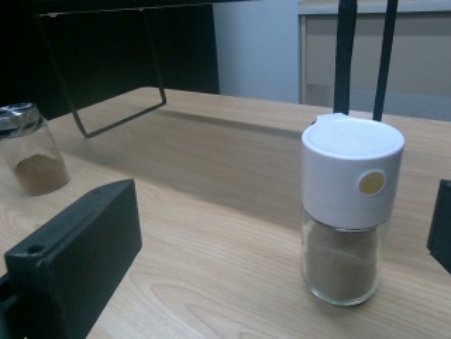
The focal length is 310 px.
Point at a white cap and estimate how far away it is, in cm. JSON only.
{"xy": [348, 218], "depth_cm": 22.1}
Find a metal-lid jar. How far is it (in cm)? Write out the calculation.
Location: (27, 149)
Edge pixels: (9, 106), (46, 193)
Span in the image = sqrt((46 - 9)**2 + (193 - 106)**2) = 95 px
Physical span ~ 14.4 cm
Depth = focal length * physical span / span in the image = 310 * 14.4 / 95 = 47.0 cm
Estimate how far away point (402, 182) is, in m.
0.452
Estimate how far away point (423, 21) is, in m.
1.476
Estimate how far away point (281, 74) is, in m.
2.015
